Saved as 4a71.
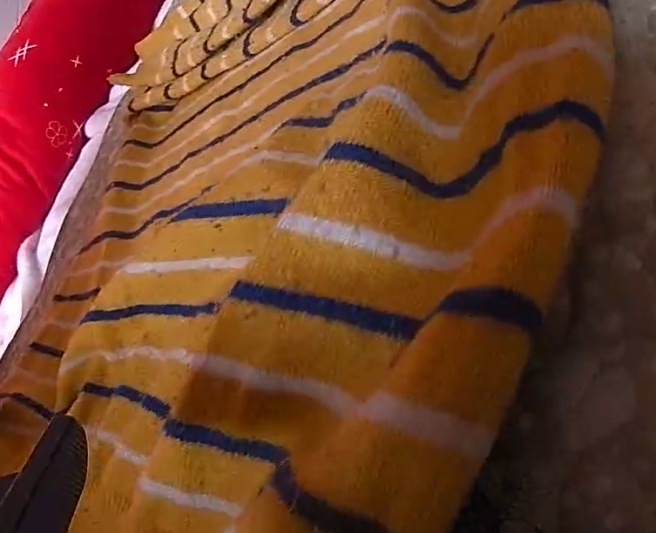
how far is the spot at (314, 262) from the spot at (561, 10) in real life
It's about 87 millimetres.
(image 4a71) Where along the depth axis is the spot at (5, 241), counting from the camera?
The depth is 547 millimetres.
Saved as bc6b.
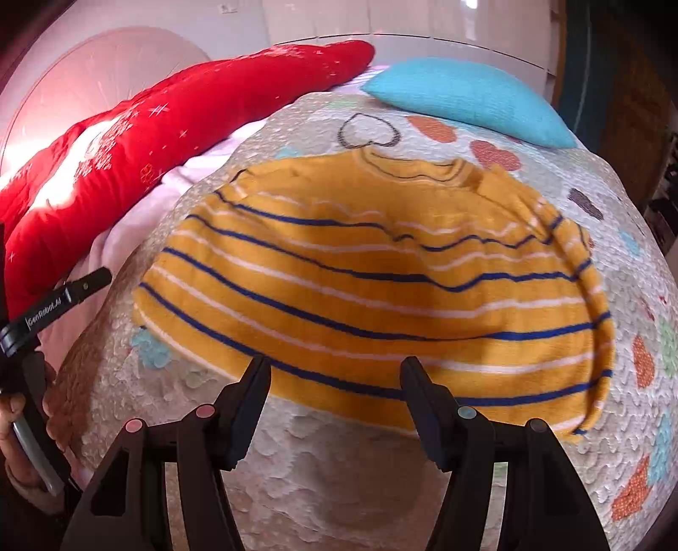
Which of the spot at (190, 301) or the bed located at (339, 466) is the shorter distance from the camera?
That would be the bed located at (339, 466).
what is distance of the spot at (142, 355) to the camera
183 millimetres.
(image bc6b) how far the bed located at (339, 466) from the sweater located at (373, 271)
Just about 127 millimetres.
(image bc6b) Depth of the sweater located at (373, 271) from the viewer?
Looks like 173 millimetres.
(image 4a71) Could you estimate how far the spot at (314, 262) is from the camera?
Somewhere near 123 millimetres.
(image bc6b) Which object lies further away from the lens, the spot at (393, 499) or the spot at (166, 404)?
Farther: the spot at (166, 404)
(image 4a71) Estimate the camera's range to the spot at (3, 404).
Somewhere near 277 millimetres.
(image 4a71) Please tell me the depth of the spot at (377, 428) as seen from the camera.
Looks like 90 millimetres.
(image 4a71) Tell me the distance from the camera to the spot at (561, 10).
It's roughly 110 millimetres from the lens.
